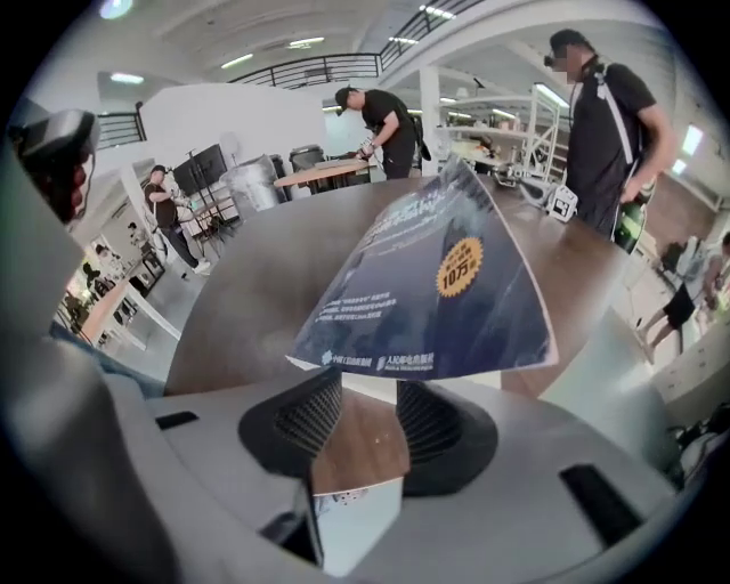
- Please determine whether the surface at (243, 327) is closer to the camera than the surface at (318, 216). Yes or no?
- Yes.
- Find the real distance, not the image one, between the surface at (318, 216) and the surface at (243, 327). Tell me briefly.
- Around 36.7 cm.
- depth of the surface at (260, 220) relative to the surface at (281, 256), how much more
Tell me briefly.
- My estimate is 19.7 cm.
